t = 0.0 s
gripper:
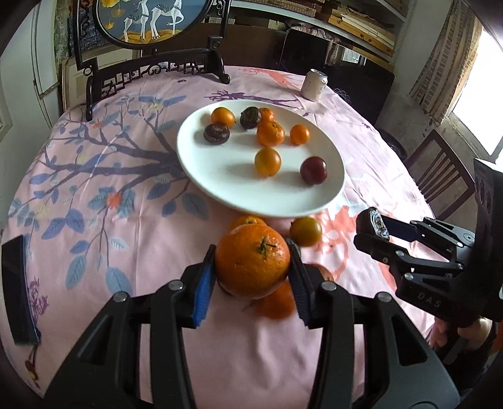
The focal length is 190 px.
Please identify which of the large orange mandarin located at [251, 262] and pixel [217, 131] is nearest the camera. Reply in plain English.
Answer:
That would be the large orange mandarin located at [251, 262].
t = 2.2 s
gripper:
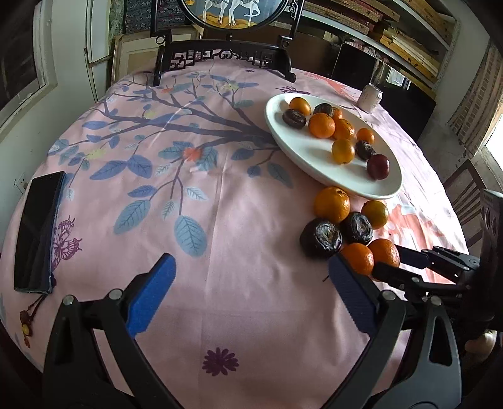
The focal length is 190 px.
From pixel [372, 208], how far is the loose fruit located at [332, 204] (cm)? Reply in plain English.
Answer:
About 6.5 cm.
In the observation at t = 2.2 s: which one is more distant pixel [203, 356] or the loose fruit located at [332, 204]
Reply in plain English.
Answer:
The loose fruit located at [332, 204].
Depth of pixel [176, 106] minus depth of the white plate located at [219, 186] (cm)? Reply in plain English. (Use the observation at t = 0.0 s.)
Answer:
By about 10.4 cm.
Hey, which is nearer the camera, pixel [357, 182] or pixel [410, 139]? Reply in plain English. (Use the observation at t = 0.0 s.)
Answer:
Pixel [357, 182], I think.
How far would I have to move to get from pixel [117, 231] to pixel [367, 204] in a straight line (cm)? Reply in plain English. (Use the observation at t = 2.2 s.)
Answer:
About 27.7 cm, straight-line.
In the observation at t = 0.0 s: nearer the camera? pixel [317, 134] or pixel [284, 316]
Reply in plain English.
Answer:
I'd say pixel [284, 316].
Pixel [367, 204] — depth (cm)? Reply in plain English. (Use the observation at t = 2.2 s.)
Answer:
20.5 cm, roughly.
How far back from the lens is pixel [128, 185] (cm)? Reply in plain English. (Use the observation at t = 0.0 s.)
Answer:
The camera is 22.0 cm from pixel [128, 185].
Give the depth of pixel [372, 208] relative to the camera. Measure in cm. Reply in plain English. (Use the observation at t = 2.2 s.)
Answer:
Somewhere near 19.9 cm.
